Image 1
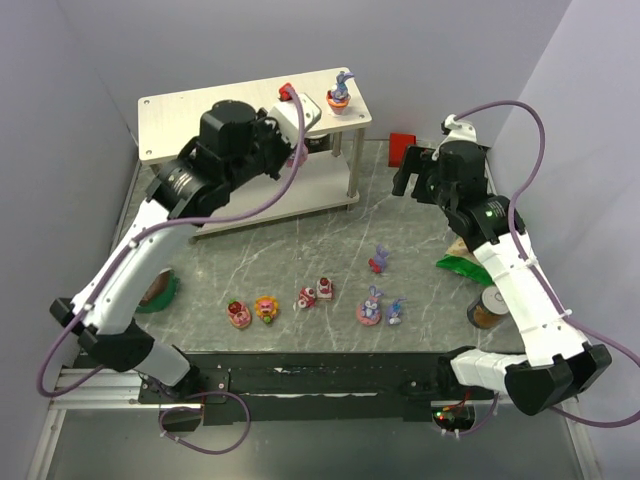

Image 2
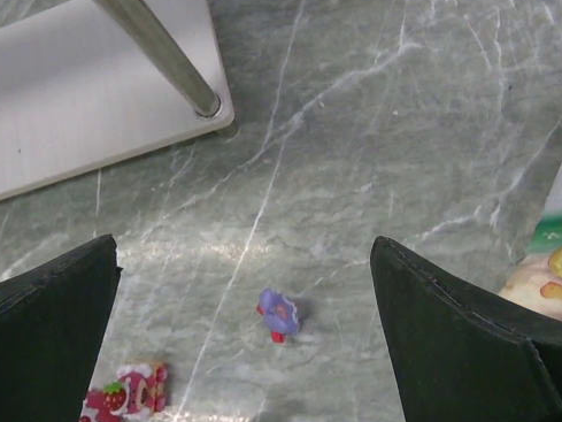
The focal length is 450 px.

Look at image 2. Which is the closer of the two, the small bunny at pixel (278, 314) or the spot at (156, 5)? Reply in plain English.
The small bunny at pixel (278, 314) is closest.

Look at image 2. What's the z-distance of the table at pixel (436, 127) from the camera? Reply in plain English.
Looks like 458 millimetres.

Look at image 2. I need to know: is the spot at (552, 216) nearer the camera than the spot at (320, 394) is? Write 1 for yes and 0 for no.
1

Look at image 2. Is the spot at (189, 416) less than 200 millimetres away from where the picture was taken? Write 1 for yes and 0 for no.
0

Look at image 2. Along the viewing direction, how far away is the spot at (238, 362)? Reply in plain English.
Roughly 453 millimetres.

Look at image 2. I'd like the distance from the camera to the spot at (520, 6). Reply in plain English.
Somewhere near 464 millimetres.

